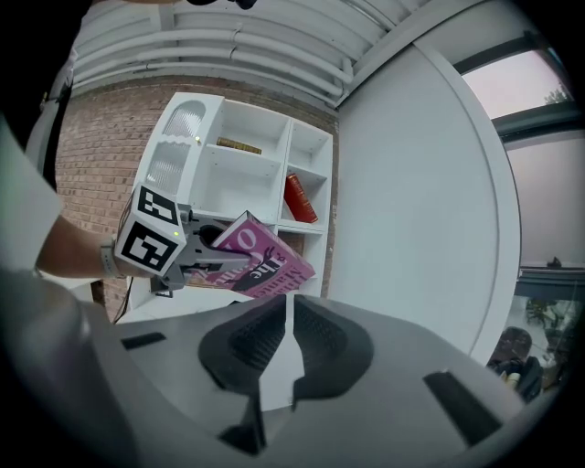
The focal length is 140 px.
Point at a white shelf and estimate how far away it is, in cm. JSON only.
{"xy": [239, 183], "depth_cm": 81.4}
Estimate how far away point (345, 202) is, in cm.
108.2
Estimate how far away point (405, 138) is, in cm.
60.7
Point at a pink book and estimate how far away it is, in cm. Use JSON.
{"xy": [275, 260], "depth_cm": 26.7}
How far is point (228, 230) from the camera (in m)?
0.21
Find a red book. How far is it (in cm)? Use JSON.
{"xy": [300, 200], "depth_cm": 69.9}
